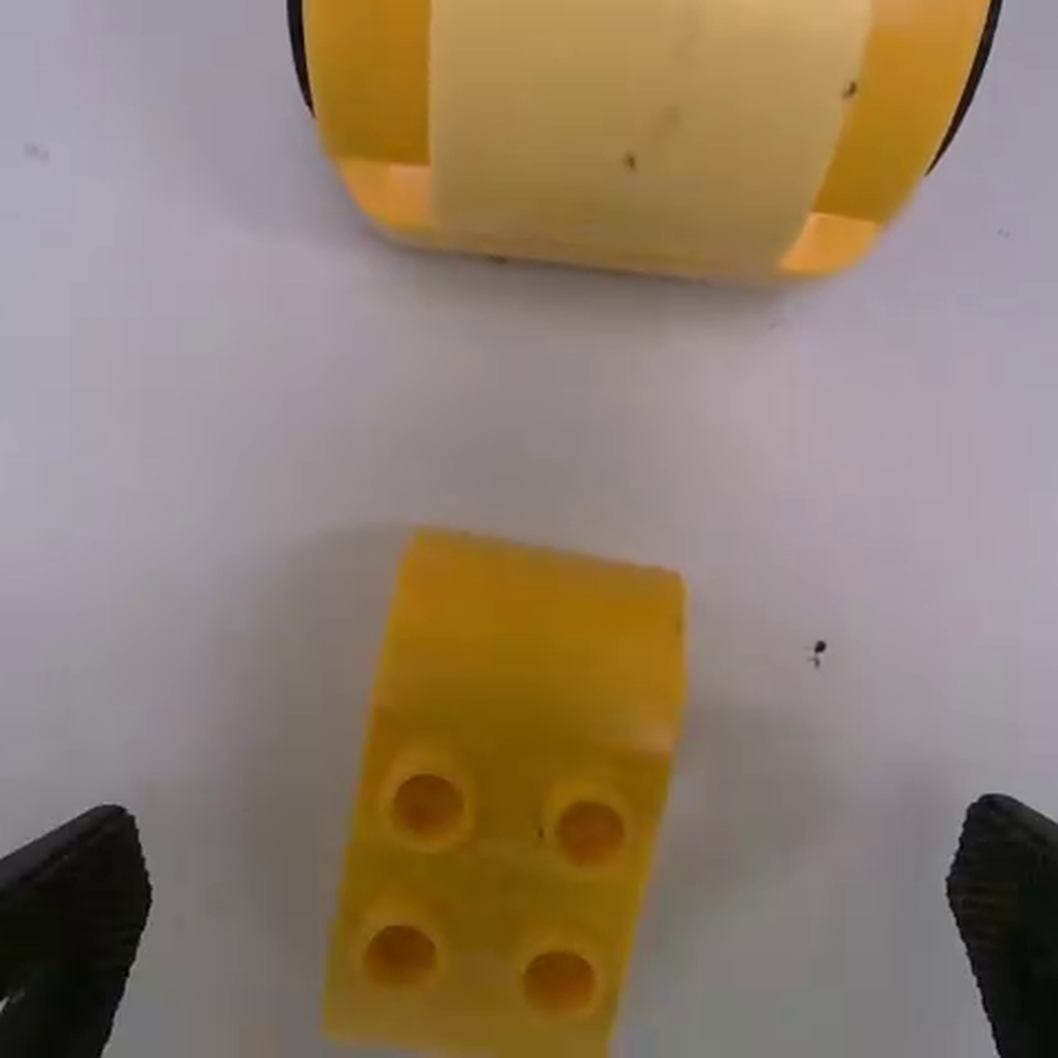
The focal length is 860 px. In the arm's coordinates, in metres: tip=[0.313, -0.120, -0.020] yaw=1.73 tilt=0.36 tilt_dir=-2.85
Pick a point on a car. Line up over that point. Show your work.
Car: pixel (640, 133)
Spot straight below the gripper: (552, 849)
Gap right in the picture ~ 0.009 m
Gap up in the picture ~ 0.068 m
Picture right, in the arm's axes = (cos(yaw), sin(yaw)) = (cos(1.73), sin(1.73)) = (-0.159, 0.987)
Picture up, in the arm's axes = (-sin(yaw), cos(yaw)) = (-0.987, -0.159)
Move = gap right * picture right + gap up * picture up = 0.009 * (-0.159, 0.987) + 0.068 * (-0.987, -0.159) = (-0.069, -0.002) m
Goal = tip + move = (0.313, -0.120) + (-0.069, -0.002) = (0.244, -0.122) m
Length of the move = sqrt((-0.069)**2 + (-0.002)**2) = 0.069 m
Already lined up (within 0.02 m)? 0.069 >= 0.02, so no
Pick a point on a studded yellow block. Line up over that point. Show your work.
Studded yellow block: pixel (519, 818)
Spot straight below the gripper: (552, 849)
Gap right in the picture ~ -0.003 m
Gap up in the picture ~ 0.008 m
Picture right, in the arm's axes = (cos(yaw), sin(yaw)) = (cos(1.73), sin(1.73)) = (-0.159, 0.987)
Picture up, in the arm's axes = (-sin(yaw), cos(yaw)) = (-0.987, -0.159)
Move = gap right * picture right + gap up * picture up = -0.003 * (-0.159, 0.987) + 0.008 * (-0.987, -0.159) = (-0.007, -0.004) m
Goal = tip + move = (0.313, -0.120) + (-0.007, -0.004) = (0.306, -0.124) m
Length of the move = sqrt((-0.007)**2 + (-0.004)**2) = 0.008 m
Already lined up (within 0.02 m)? 0.008 < 0.02, so yes
